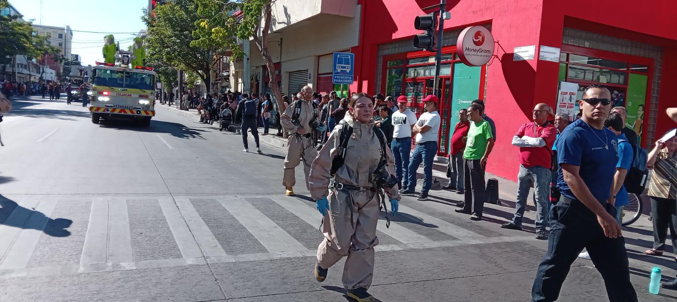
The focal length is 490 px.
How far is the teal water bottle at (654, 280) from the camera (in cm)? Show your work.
Endpoints: (656, 266), (653, 294)
Real size ≈ 25.8 cm
Apparent size = √((656 − 653)² + (294 − 266)²) = 28 px
Distance from the camera = focal length × real size ÷ apparent size = 490 × 25.8 ÷ 28 = 451.5 cm
